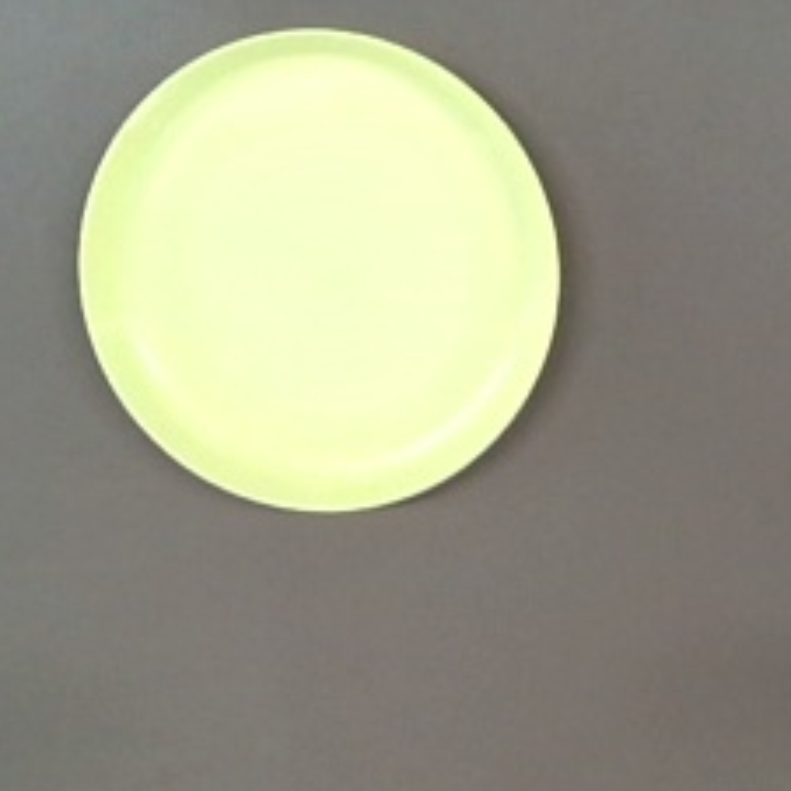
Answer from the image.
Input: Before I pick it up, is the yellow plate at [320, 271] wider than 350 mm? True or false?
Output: false
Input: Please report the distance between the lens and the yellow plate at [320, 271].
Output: around 53.4 cm
